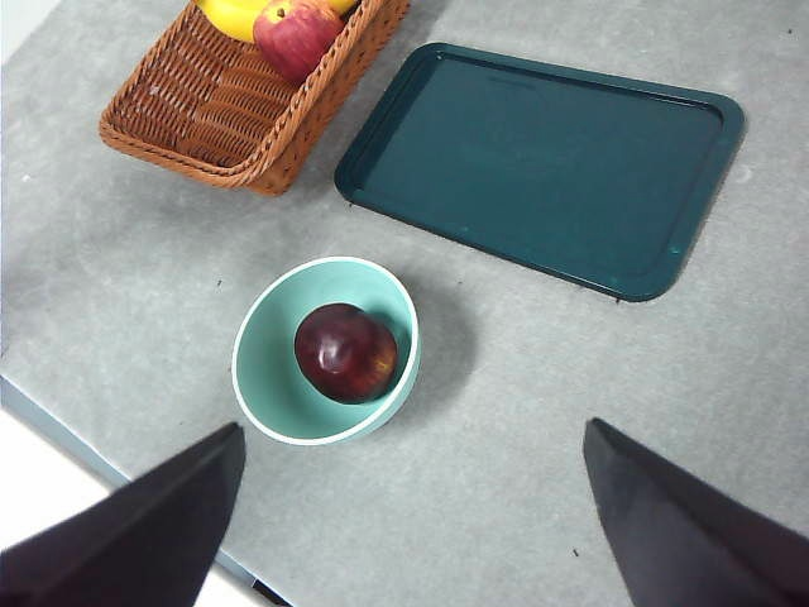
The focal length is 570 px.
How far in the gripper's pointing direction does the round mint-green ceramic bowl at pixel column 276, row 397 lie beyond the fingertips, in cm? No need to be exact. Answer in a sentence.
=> The approach-axis offset between the TCP and the round mint-green ceramic bowl at pixel column 276, row 397 is 21 cm.
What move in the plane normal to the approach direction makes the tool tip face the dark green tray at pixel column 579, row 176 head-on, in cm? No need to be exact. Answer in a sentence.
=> Before approaching the dark green tray at pixel column 579, row 176, the arm must first move 11 cm right and 1 cm up.
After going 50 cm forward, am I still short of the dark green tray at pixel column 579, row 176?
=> No
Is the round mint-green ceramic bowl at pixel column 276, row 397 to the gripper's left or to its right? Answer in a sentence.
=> The round mint-green ceramic bowl at pixel column 276, row 397 is positioned to the gripper's left.
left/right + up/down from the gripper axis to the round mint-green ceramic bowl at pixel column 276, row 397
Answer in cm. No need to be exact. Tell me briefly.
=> Shift 9 cm left and 11 cm down.
